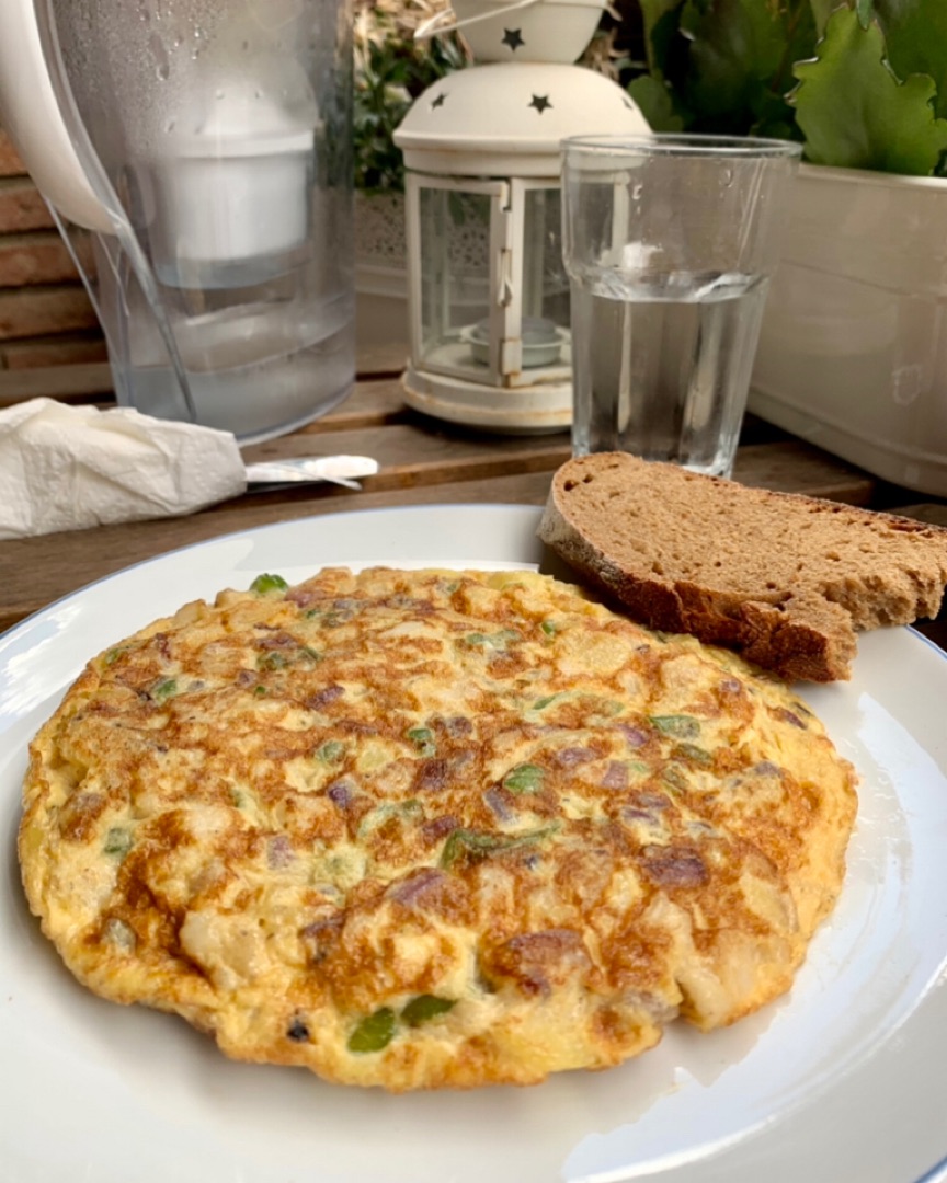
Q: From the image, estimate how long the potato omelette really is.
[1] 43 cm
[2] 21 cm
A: [2] 21 cm
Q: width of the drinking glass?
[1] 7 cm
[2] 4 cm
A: [1] 7 cm
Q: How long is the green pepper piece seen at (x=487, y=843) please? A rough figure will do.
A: 3 cm.
